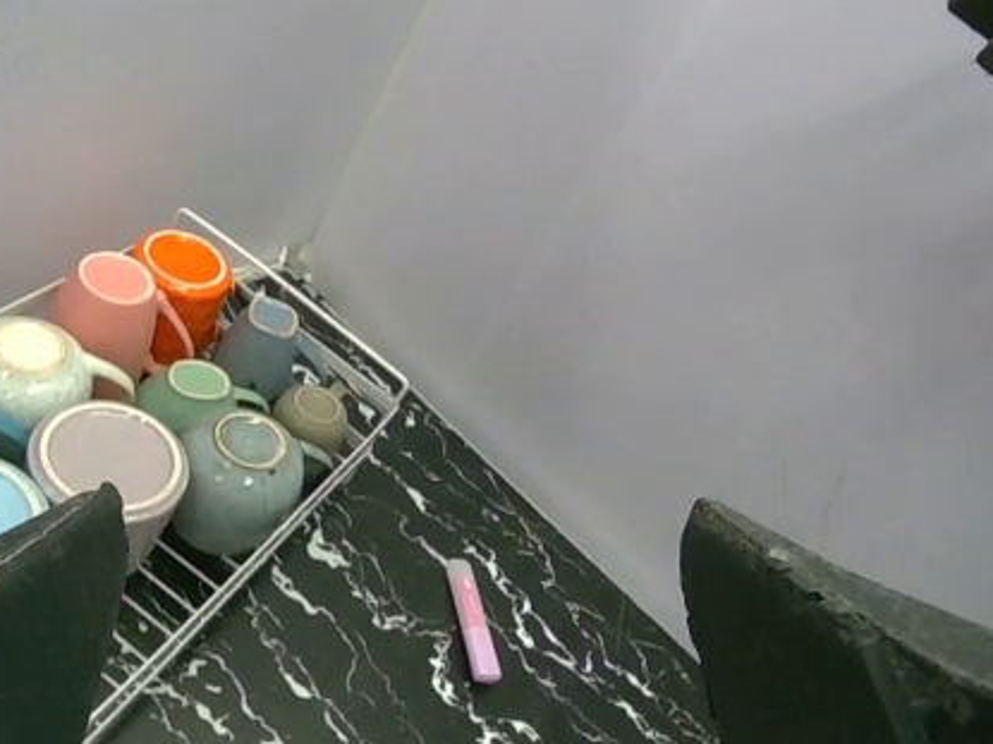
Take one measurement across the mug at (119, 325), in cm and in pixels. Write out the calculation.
True size: about 6.5 cm
Edges: (97, 352), (154, 285)
Size in pixels = sqrt((154 - 97)^2 + (352 - 285)^2) = 88 px
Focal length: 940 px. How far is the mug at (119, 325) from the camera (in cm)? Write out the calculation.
Depth = focal length * true size / size in pixels = 940 * 6.5 / 88 = 69.4 cm
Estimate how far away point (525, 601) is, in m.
0.860
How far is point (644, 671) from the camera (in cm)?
86.5
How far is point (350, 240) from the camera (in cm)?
106.2
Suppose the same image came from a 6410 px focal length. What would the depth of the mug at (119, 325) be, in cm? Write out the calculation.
Depth = focal length * true size / size in pixels = 6410 * 6.5 / 88 = 473.5 cm
